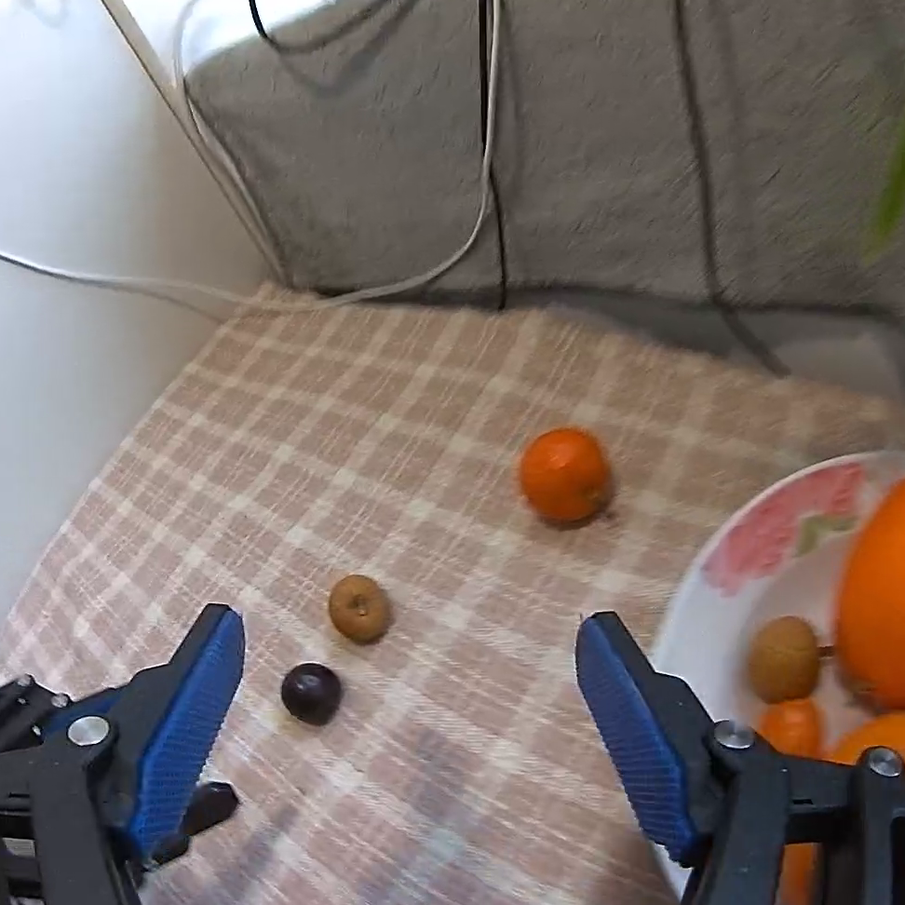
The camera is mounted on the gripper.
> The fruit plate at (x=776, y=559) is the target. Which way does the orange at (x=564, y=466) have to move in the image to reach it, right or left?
Right.
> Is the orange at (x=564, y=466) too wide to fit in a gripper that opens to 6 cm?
No.
